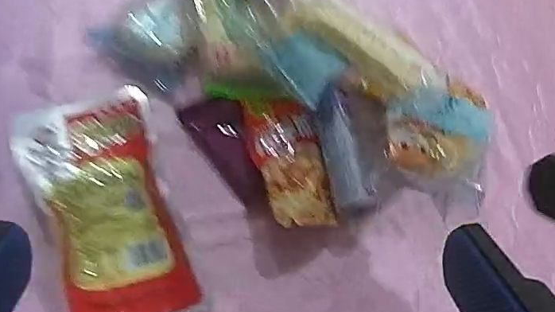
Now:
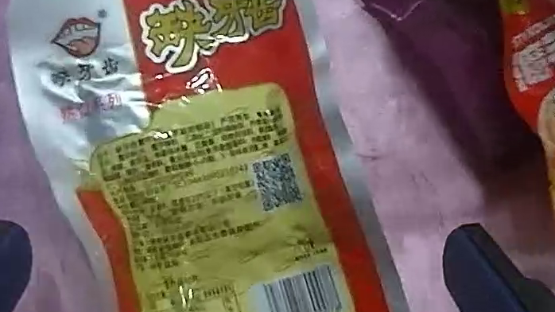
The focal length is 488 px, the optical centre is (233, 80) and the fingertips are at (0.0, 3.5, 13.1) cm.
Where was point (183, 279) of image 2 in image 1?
[91, 242]
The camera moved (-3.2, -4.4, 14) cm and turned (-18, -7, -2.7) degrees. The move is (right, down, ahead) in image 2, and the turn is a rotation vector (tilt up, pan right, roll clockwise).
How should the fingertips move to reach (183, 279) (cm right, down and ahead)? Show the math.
Same point in image 1: (91, 242)
Lens distortion: noticeable, but triangulation still works here
Without the rotation = (91, 242) rotated by (18, 7, 2.7) degrees = (156, 76)
Parallax in y = 76 − 279 = -203 px
Pixels from centre = 76 − 80 = -4 px
Depth = (focal length × move down − pixels from centre × move ahead) / parallax = (488 × (-4.4) − (-4) × 14) / (-203) = (-2147.2 − (-56)) / (-203) = -2091.2 / (-203) = 10.3 cm
Right of the camera ≈ -1.1 cm
Down from the camera ≈ 4.5 cm
Offset = (right, down, depth) − fingertips = (-1.1, 4.5, 10.3) − (0.0, 3.5, 13.1) = (-1.1, 1.0, -2.8) cm
Between the fingers? maybe
